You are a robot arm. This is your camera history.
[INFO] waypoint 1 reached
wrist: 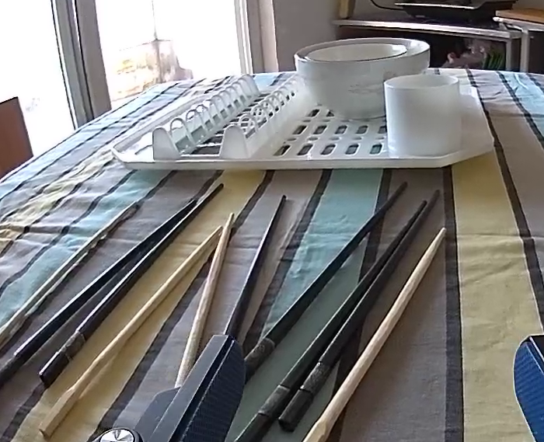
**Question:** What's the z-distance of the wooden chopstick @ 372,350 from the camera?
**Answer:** 221 mm

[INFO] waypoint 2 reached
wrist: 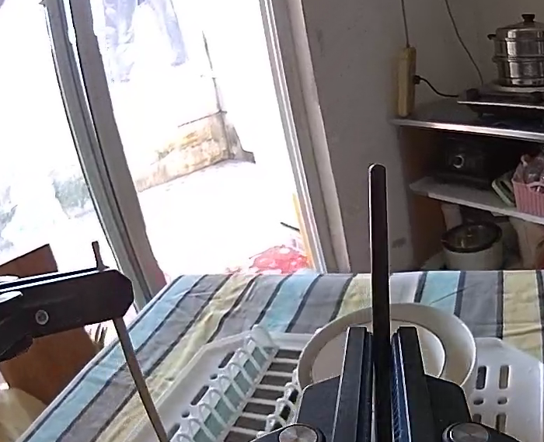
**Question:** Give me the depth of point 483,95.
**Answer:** 1296 mm

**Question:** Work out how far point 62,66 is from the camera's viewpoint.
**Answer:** 1164 mm

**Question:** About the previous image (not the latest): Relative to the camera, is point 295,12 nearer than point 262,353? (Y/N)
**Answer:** N

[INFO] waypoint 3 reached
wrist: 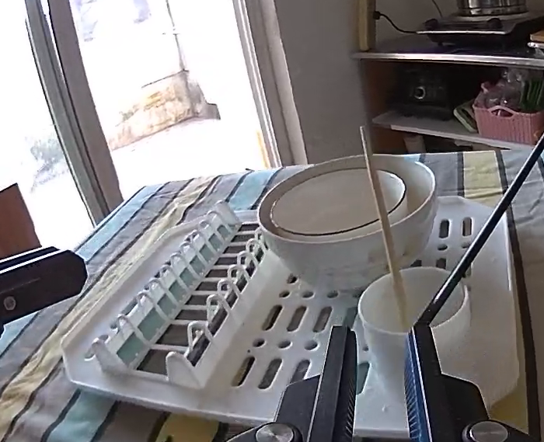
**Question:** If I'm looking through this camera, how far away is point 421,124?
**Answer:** 1556 mm

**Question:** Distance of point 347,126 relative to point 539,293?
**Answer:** 1386 mm

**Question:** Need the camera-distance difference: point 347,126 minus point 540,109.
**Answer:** 501 mm

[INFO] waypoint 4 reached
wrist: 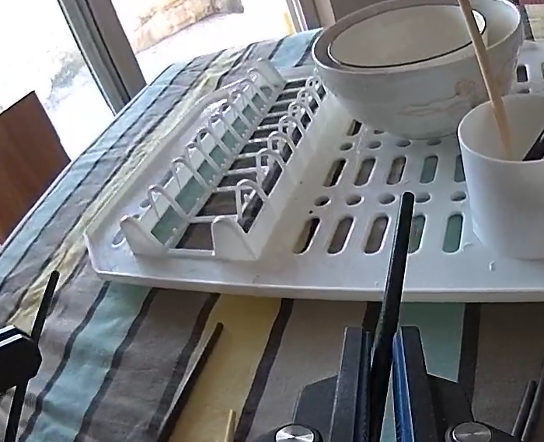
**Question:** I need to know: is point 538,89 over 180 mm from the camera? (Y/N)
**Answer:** Y

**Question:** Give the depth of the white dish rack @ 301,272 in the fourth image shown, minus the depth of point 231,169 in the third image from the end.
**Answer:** -3212 mm

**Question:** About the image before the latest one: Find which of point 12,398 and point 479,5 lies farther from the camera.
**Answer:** point 479,5

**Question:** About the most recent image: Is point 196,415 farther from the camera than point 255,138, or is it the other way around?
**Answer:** point 255,138

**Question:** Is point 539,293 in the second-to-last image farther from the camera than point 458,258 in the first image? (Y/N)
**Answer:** Y

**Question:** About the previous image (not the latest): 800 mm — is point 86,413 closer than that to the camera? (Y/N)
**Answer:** Y

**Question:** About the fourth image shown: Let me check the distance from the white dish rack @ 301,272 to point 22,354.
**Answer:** 160 mm

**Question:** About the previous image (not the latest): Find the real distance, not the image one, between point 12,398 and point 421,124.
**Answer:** 1476 mm

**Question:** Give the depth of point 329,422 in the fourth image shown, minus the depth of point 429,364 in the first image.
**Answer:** -127 mm

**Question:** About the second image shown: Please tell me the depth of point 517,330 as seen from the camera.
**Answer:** 471 mm

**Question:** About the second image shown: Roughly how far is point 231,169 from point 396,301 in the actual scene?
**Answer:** 2973 mm

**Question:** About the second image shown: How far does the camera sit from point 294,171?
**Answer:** 1599 mm

